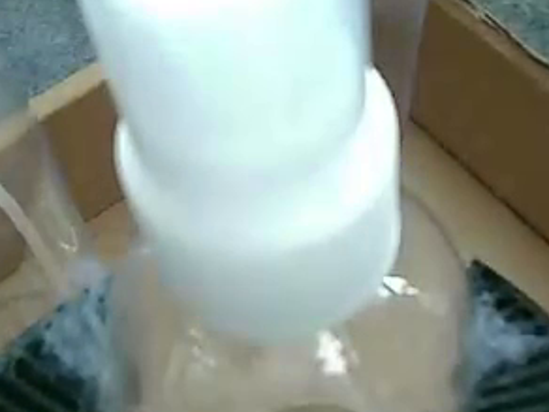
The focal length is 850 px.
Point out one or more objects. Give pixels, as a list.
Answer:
- clear bottle (284,358)

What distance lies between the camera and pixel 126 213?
19.9 cm

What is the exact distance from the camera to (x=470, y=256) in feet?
0.627

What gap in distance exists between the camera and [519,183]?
0.614 ft

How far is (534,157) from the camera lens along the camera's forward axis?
180 mm

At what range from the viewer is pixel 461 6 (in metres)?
0.177

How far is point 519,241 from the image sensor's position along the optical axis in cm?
19.2

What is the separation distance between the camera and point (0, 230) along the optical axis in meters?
0.112

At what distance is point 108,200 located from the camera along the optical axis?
7.69 inches

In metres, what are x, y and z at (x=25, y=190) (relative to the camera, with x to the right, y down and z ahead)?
(-0.034, -0.002, 0.115)
